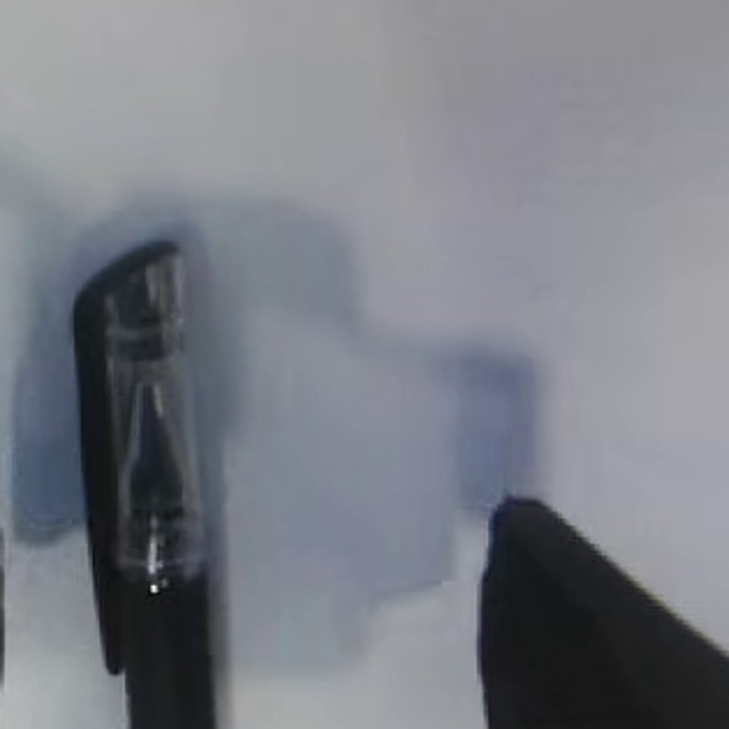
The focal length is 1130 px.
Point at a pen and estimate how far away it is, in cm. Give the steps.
Location: (140, 466)
Edges: (93, 567), (206, 557)
Size in the image = √((206 − 93)² + (567 − 557)²) = 113 px
Actual size ≈ 1.3 cm
Depth = focal length × actual size ÷ size in the image = 1130 × 1.3 ÷ 113 = 13.0 cm
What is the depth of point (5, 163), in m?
0.122
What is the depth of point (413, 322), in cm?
12.6
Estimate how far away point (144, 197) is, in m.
0.123
